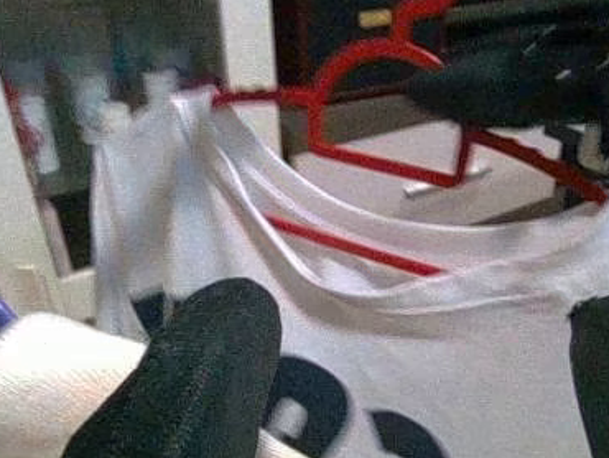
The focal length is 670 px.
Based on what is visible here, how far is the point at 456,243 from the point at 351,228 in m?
0.054

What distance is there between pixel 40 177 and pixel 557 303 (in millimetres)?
663

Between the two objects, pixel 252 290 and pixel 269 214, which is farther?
pixel 269 214

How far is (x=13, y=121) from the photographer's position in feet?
2.419

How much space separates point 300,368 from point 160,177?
0.410 ft

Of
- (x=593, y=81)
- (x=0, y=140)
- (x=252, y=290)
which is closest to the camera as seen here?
(x=252, y=290)

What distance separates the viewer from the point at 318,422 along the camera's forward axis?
0.362 m

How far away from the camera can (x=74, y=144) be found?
82.4 cm

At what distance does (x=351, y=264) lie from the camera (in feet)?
1.114

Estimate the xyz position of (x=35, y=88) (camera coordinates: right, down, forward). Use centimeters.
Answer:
(-29.6, -15.5, 78.2)

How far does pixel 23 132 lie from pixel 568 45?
0.667 m

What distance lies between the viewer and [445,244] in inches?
12.30

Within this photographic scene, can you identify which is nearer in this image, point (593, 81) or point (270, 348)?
point (270, 348)

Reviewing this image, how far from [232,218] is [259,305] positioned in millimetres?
262

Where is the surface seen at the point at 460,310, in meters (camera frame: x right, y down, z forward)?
(0.074, 0.039, 0.311)

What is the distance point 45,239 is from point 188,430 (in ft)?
2.550

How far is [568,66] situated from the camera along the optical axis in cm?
21.5

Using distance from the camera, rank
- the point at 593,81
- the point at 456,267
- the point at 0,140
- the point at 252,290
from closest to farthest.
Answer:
the point at 252,290 < the point at 593,81 < the point at 456,267 < the point at 0,140

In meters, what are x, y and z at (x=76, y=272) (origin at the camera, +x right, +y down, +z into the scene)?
(-0.273, 0.054, 0.838)

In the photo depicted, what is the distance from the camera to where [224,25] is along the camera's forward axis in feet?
2.608

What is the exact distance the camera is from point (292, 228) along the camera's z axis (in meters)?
0.337

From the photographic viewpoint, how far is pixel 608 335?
82 mm

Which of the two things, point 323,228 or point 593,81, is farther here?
point 323,228
